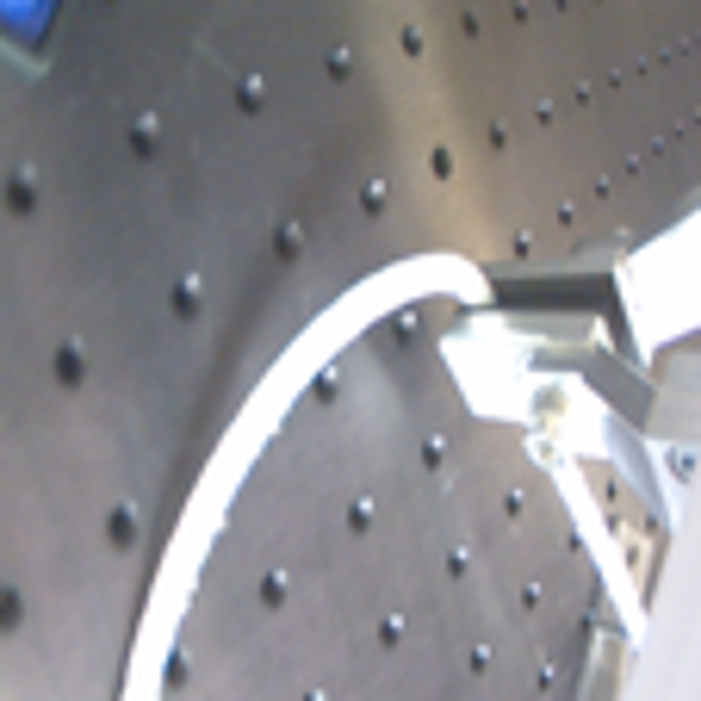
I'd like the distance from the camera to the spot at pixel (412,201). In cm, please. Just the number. 15.7
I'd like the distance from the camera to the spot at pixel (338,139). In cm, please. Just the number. 14.3
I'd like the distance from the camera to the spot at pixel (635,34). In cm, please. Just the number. 23.2
